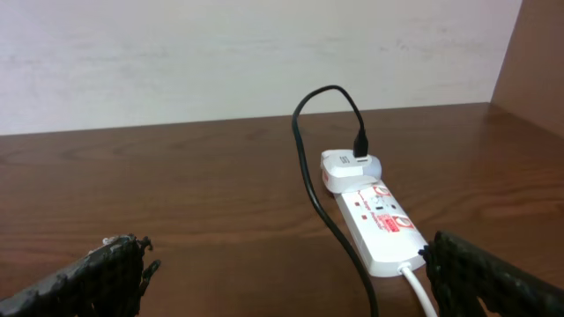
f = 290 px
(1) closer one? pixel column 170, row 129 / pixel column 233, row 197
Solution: pixel column 233, row 197
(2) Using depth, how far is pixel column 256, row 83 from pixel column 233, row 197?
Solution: 0.283 meters
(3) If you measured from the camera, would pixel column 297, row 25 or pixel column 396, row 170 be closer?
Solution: pixel column 396, row 170
